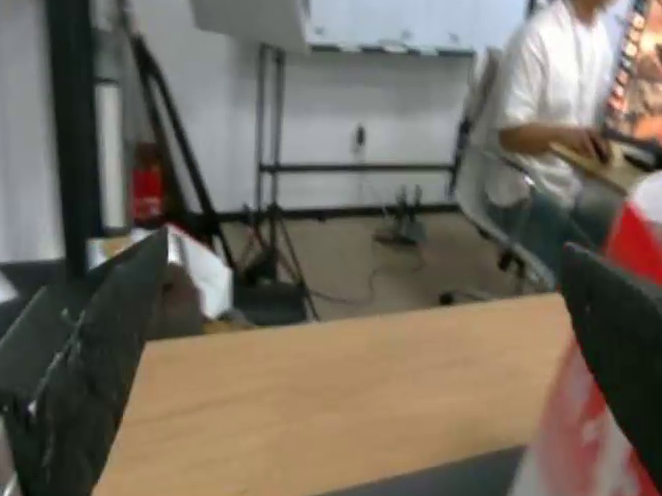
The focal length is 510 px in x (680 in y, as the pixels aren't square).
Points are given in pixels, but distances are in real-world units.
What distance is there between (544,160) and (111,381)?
2.037m

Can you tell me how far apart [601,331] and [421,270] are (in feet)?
9.300

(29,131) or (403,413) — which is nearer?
(403,413)

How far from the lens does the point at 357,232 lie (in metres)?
3.196

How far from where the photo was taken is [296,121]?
9.958ft

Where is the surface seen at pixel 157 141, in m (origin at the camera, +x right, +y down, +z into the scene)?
(-0.900, -0.413, 2.606)

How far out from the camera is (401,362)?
2.248 feet

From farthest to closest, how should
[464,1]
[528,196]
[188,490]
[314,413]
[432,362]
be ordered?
[464,1]
[528,196]
[432,362]
[314,413]
[188,490]

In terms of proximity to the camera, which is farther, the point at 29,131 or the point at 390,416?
the point at 29,131

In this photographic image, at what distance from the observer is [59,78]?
2.113 feet

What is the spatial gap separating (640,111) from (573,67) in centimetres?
65.2

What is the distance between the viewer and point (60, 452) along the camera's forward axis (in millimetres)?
79

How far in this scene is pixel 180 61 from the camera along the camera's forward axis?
2.720m

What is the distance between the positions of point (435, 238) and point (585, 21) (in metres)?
1.484

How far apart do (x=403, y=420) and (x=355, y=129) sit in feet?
8.836

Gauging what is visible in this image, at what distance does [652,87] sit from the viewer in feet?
4.366

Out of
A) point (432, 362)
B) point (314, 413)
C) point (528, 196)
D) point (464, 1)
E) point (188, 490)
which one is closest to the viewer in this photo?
point (188, 490)

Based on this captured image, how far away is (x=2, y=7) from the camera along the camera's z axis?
662mm

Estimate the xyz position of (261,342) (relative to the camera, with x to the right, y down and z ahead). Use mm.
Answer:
(-94, 95, 680)

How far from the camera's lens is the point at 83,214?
71.2 cm

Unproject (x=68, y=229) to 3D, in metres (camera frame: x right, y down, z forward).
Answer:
(-0.374, -0.020, 0.708)
